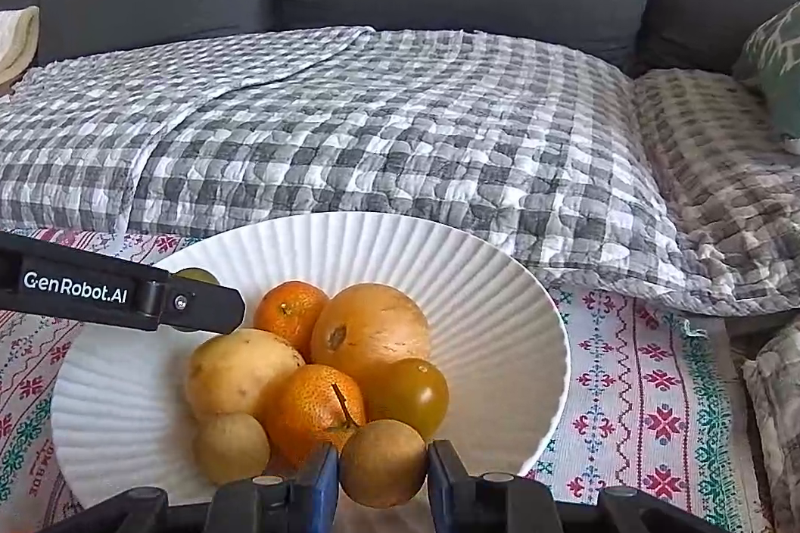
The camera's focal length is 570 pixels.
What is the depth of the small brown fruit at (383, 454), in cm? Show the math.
Real size ≈ 2.2 cm
Edge pixels: (383, 419), (383, 509)
Size in the image = 509 - 419 = 90 px
Depth = focal length * real size / size in the image = 570 * 2.2 / 90 = 13.9 cm
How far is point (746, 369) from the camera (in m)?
0.215
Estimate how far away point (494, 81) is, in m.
0.497
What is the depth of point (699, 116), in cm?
45.0
